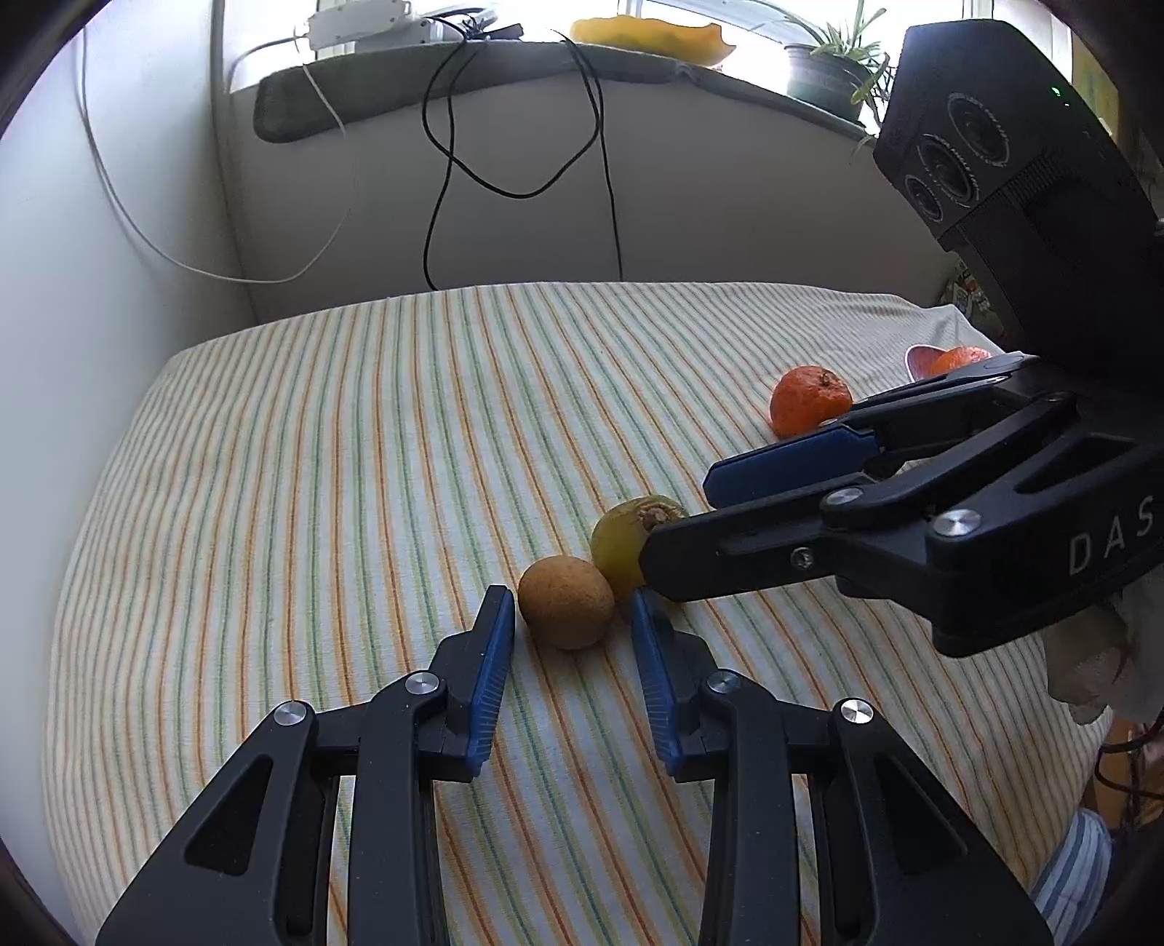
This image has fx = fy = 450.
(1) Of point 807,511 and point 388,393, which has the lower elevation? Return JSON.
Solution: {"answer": "point 388,393"}
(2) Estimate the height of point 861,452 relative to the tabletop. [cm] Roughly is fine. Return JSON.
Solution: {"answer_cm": 5}
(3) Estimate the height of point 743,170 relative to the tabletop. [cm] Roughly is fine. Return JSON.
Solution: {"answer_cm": 7}
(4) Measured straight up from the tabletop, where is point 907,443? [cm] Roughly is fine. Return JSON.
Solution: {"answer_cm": 6}
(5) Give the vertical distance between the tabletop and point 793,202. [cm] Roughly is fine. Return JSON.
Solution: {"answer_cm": 4}
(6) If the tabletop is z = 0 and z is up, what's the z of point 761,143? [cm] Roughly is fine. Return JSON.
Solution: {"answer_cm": 11}
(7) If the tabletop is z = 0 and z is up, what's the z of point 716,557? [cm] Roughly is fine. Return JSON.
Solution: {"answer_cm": 4}
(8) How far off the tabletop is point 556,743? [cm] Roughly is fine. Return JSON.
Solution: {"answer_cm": 0}
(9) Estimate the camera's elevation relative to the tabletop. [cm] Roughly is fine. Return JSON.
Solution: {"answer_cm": 12}
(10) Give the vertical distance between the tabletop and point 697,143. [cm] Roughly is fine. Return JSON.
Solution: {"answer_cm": 9}
